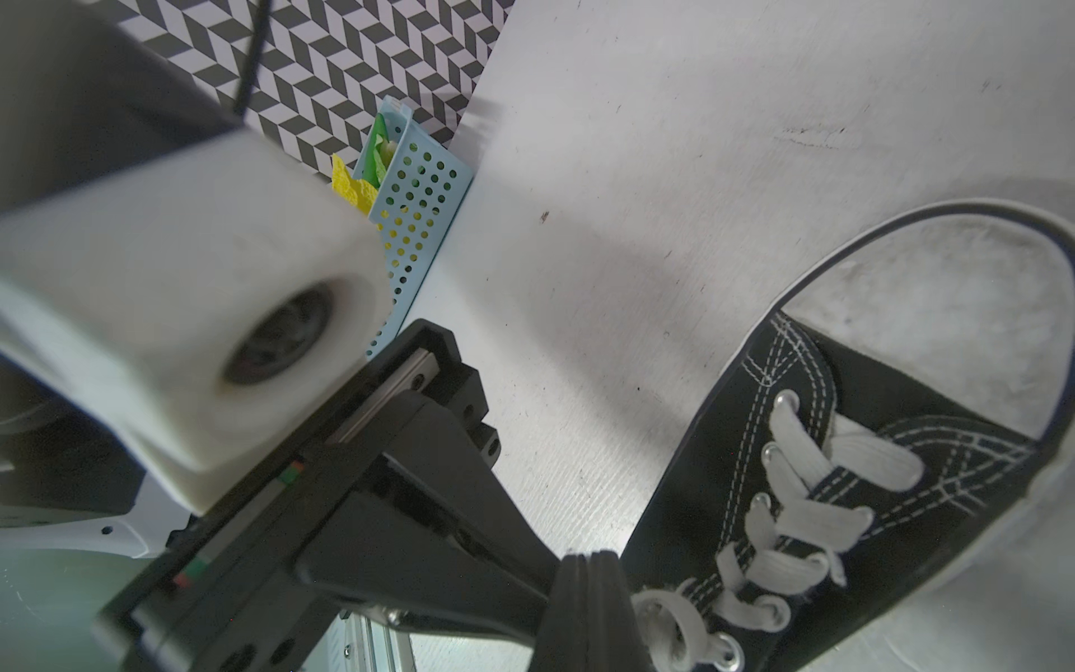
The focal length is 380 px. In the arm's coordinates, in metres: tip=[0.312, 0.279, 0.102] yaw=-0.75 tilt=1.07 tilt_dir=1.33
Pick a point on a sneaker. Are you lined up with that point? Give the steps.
Sneaker: at (879, 446)
Going straight down, the gripper lands at: (681, 551)
Offset right in the image ≈ 0.064 m
Offset up in the image ≈ 0.027 m
Image right, in the arm's axes = (cos(yaw), sin(yaw)) = (cos(-0.75), sin(-0.75)) = (0.732, -0.682)
Image up, in the arm's axes = (-sin(yaw), cos(yaw)) = (0.682, 0.732)
Move = offset right × image right + offset up × image up = 0.064 × (0.732, -0.682) + 0.027 × (0.682, 0.732) = (0.065, -0.024) m
Goal = tip + move = (0.312, 0.279) + (0.065, -0.024) = (0.377, 0.255) m
Distance to move = √(0.065² + (-0.024)²) = 0.069 m
Lined up (within 0.02 m)? 0.069 ≥ 0.02, so no
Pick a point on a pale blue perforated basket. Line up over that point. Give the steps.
Pale blue perforated basket: at (427, 180)
Going straight down, the gripper lands at: (681, 551)
Offset right in the image ≈ -0.232 m
Offset up in the image ≈ 0.317 m
Image right, in the arm's axes = (cos(yaw), sin(yaw)) = (cos(-0.75), sin(-0.75)) = (0.732, -0.682)
Image up, in the arm's axes = (-sin(yaw), cos(yaw)) = (0.682, 0.732)
Move = offset right × image right + offset up × image up = -0.232 × (0.732, -0.682) + 0.317 × (0.682, 0.732) = (0.046, 0.390) m
Goal = tip + move = (0.312, 0.279) + (0.046, 0.390) = (0.358, 0.669) m
Distance to move = √(0.046² + 0.390²) = 0.393 m
Already lined up (within 0.02 m)? 0.393 ≥ 0.02, so no
